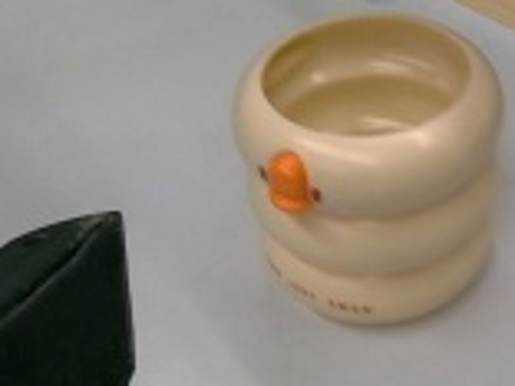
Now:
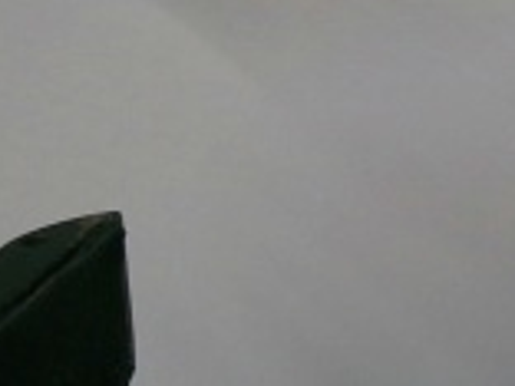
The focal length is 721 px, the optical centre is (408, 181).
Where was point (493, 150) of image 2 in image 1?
out of view
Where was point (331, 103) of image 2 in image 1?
out of view
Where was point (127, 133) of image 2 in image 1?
out of view
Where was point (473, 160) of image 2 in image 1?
out of view
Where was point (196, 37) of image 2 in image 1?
out of view
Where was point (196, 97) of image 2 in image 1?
out of view
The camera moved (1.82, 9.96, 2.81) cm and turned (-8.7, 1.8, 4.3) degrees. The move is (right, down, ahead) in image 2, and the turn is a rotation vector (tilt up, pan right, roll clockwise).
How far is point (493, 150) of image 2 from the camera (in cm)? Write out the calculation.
In image 1: out of view, so can't triangulate
Depth ≈ 22.4 cm
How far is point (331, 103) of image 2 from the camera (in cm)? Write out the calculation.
In image 1: out of view, so can't triangulate
Depth ≈ 23.9 cm
